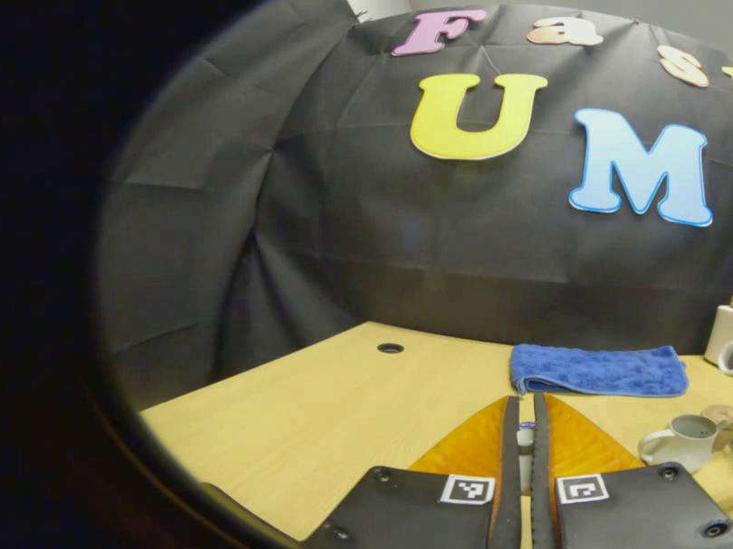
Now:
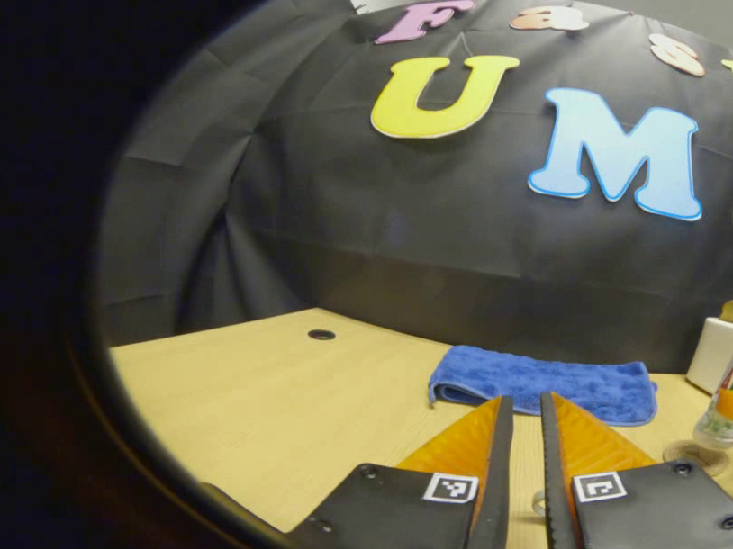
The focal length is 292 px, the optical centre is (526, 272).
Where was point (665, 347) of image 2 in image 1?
[686, 333]
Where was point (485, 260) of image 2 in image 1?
[536, 269]
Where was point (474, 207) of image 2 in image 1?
[522, 223]
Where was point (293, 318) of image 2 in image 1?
[355, 334]
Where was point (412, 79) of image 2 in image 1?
[445, 98]
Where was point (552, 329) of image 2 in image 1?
[595, 324]
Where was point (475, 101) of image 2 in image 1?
[515, 122]
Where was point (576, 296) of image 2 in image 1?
[614, 295]
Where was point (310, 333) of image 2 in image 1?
[379, 348]
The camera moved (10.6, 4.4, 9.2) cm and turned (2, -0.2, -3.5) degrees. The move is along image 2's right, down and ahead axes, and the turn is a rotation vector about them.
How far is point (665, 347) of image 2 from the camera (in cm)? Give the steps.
In image 1: (686, 333)
Lens distortion: too large to triangulate
Depth ~ 58.4 cm
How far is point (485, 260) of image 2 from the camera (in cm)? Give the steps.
In image 1: (536, 269)
Lens distortion: small
Corrected for the turn = (536, 269) rotated by (-2, 0.2, 3.5) degrees = (537, 280)
Shift in x = 537 - 485 = 52 px
Pixels from centre = 537 - 526 = 11 px
Depth = (focal length * move right - pixels from centre * move ahead) / shift = (292 * 10.6 - 11 * 9.2) / 52 = (3095.2 - 101.2) / 52 = 2994 / 52 = 57.6 cm
